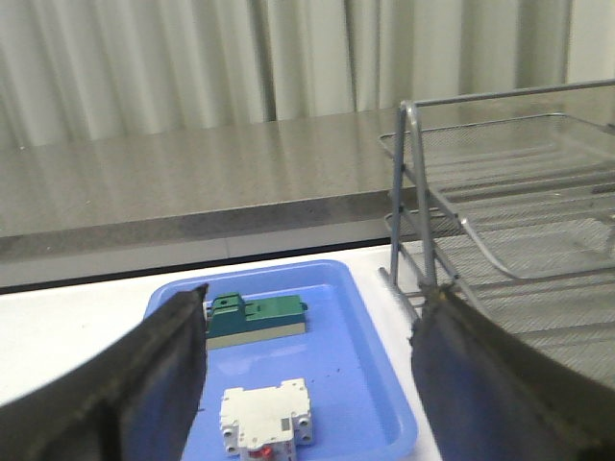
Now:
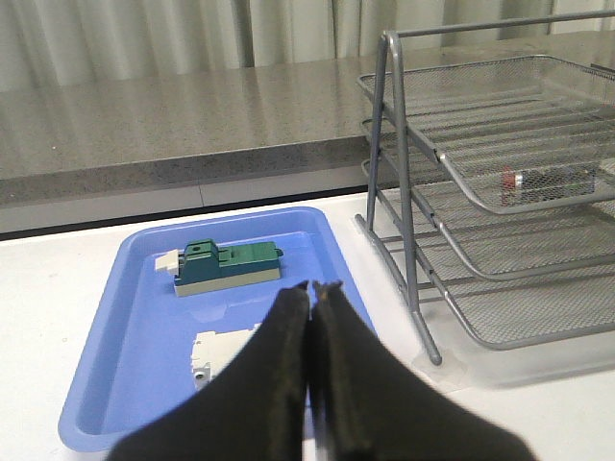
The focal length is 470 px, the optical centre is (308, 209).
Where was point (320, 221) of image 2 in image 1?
[344, 274]
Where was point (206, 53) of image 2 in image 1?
[231, 108]
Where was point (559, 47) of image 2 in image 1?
[576, 101]
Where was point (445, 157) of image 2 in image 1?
[466, 221]
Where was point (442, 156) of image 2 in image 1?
[463, 220]
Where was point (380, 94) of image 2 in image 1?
[400, 156]
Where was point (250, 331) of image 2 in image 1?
[277, 389]
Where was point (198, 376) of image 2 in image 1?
[226, 434]
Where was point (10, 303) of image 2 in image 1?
[43, 355]
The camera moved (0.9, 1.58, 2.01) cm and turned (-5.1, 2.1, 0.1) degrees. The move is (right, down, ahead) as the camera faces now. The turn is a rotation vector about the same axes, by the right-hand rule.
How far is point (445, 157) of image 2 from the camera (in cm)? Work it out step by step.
In image 1: (466, 221)
Lens distortion: small
With the camera's turn undone = (466, 221) rotated by (5.1, -2.1, -0.1) degrees = (447, 179)
Disparity in y = 179 - 157 = 22 px
Pixels from centre = 179 - 209 = -30 px
Depth = (focal length · move down - pixels from centre · move ahead) / disparity = (470 · 1.58 - (-30) · 2.01) / 22 = (742.6 - (-60.3)) / 22 = 802.9 / 22 = 36.5 cm
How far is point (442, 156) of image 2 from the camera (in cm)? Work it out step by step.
In image 1: (463, 220)
Lens distortion: small
With the camera's turn undone = (463, 220) rotated by (5.1, -2.1, -0.1) degrees = (444, 178)
Disparity in y = 178 - 156 = 22 px
Pixels from centre = 178 - 209 = -31 px
Depth = (focal length · move down - pixels from centre · move ahead) / disparity = (470 · 1.58 - (-31) · 2.01) / 22 = (742.6 - (-62.31)) / 22 = 804.91 / 22 = 36.6 cm
